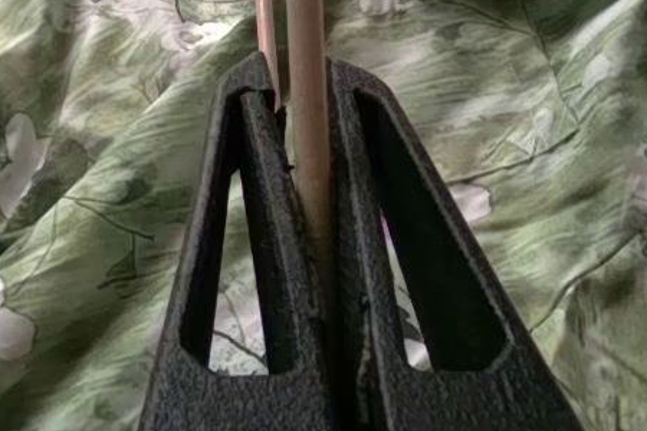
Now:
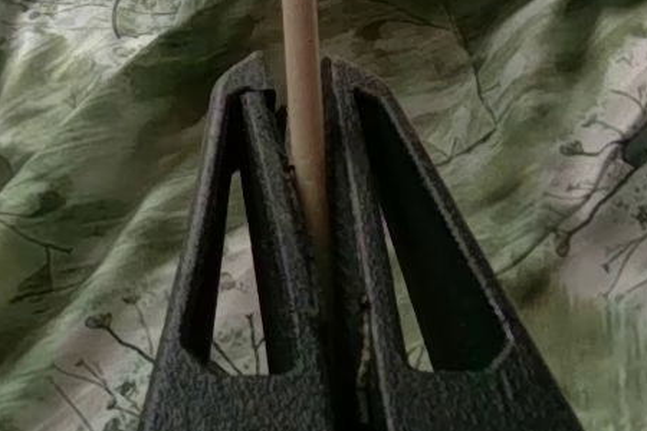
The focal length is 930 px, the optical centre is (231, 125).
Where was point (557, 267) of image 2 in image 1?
[643, 268]
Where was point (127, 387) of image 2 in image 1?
hidden
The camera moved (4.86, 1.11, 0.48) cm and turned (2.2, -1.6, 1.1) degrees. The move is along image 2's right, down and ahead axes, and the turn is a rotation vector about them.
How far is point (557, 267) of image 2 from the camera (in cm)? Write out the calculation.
In image 1: (643, 268)
Lens distortion: small
With the camera's turn undone = (643, 268) rotated by (-2.2, 1.6, -1.1) degrees = (680, 299)
Parallax in x = 680 - 557 = 123 px
Pixels from centre = 680 - 231 = 449 px
Depth = (focal length · move right - pixels from centre · move ahead) / parallax = (930 · 4.86 - 449 · 0.48) / 123 = (4519.8 - 215.52) / 123 = 4304.28 / 123 = 35.0 cm
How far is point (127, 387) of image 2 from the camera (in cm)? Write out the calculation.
In image 1: hidden, so can't triangulate
Depth ≈ 36.9 cm
